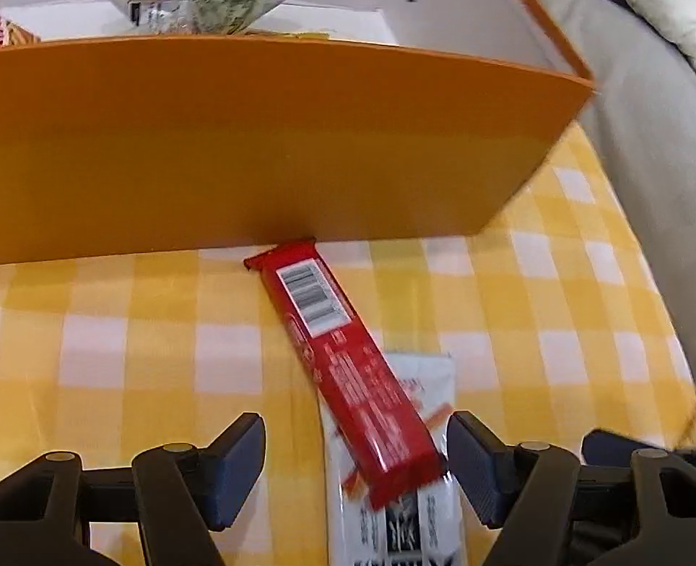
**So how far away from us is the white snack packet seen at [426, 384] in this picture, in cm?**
23.0 centimeters

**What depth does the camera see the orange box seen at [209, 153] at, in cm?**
18.5 centimeters

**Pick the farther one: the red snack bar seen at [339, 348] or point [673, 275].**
Point [673, 275]

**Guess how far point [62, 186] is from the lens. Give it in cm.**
17.6 centimeters

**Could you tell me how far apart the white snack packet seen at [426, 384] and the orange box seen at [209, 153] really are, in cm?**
13.1 centimeters

